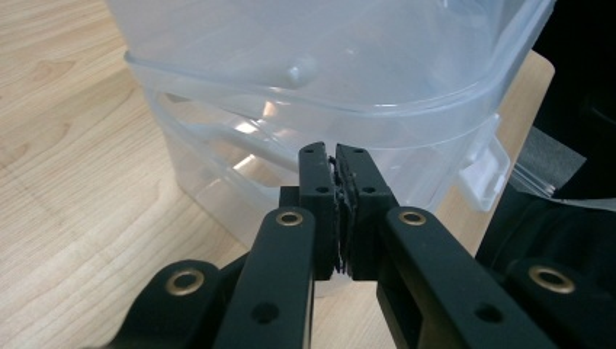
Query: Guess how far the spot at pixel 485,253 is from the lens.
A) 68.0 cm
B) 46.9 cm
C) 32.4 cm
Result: C)
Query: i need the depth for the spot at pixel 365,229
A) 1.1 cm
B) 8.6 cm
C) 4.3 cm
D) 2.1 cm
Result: B)
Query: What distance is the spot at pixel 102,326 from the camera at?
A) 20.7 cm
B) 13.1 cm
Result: A)
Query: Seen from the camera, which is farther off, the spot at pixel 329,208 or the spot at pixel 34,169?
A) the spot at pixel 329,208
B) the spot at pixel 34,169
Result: B)
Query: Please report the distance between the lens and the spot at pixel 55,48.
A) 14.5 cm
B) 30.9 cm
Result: B)
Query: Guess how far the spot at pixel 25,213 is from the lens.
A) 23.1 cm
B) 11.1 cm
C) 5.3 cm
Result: A)
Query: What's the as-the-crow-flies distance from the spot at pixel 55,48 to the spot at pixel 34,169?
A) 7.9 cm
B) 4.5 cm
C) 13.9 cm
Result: C)
